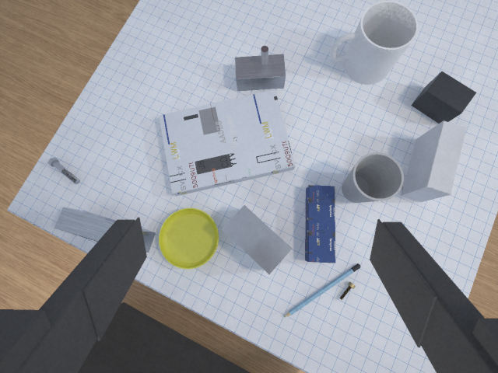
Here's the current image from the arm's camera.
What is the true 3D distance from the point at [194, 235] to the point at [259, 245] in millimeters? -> 129 mm
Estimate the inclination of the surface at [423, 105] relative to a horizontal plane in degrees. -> 90°
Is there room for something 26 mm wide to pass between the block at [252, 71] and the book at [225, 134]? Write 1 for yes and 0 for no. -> 0
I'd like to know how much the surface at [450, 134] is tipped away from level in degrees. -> 0°
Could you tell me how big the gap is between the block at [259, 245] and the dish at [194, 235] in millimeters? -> 12 mm
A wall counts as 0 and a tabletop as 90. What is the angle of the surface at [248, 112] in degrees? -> 90°
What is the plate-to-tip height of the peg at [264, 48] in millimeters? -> 34 mm
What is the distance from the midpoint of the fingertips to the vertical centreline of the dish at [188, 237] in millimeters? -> 118 mm
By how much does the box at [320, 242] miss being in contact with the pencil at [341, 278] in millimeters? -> 25 mm
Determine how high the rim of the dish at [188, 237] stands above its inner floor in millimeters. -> 15 mm
